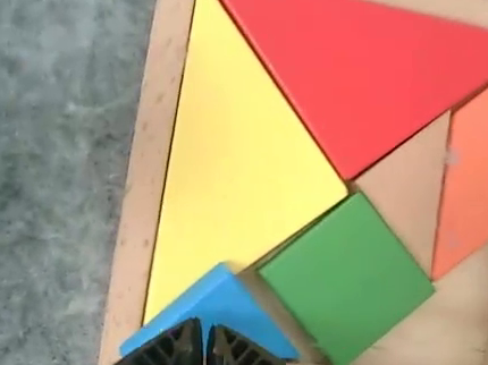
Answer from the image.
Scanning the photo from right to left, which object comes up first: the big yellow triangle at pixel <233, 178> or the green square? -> The green square
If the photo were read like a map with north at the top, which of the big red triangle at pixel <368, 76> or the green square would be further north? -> The big red triangle
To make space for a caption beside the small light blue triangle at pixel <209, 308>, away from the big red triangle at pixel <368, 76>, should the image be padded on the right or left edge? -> Left
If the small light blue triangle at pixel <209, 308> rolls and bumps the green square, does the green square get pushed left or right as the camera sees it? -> Right
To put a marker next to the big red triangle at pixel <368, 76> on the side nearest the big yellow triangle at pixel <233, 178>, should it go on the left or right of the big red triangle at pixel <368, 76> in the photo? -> Left
